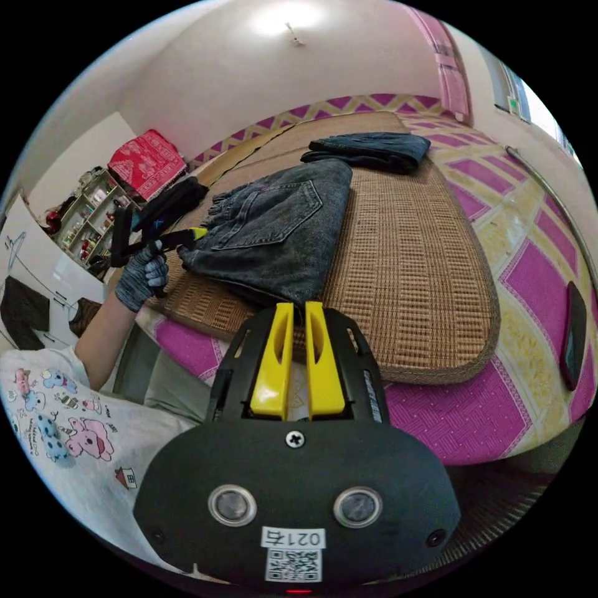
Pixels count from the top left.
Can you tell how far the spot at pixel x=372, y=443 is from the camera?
0.042 metres
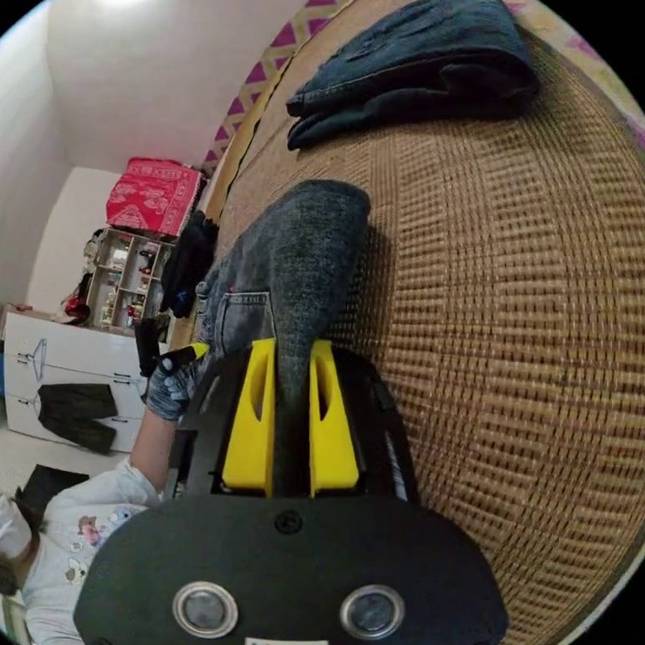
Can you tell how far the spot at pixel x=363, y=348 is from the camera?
0.143 metres
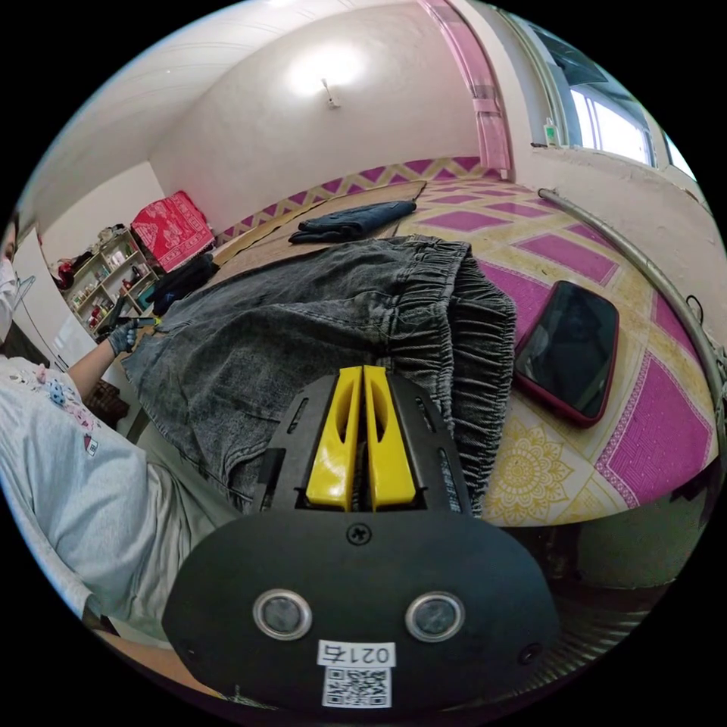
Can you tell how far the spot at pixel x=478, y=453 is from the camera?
0.152 metres
